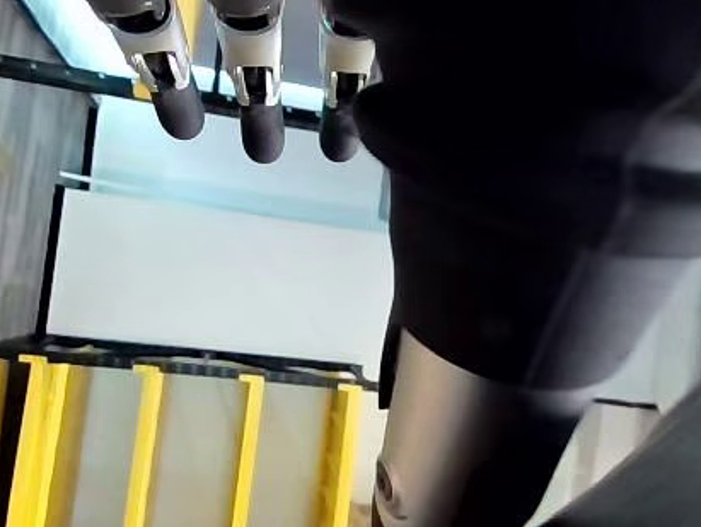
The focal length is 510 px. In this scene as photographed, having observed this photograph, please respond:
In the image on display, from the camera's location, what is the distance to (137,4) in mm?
101

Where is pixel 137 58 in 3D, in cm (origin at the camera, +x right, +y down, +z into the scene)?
(-6.1, -5.8, 14.4)

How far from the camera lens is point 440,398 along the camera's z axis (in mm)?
74

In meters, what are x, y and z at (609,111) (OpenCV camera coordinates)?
(0.026, -0.015, 0.050)

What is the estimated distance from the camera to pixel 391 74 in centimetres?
5.9

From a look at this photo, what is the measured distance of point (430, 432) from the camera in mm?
78

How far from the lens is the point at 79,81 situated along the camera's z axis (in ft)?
2.897

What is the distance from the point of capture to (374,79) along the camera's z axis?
0.460 feet

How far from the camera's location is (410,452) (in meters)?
0.083

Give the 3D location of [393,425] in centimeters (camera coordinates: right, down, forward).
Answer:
(0.7, 2.6, 8.6)

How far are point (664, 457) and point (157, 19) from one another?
0.136m

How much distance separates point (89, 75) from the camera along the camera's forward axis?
89.1 centimetres

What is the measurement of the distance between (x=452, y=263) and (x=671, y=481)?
0.131ft

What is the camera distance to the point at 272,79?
161 mm

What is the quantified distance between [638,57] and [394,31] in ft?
0.082
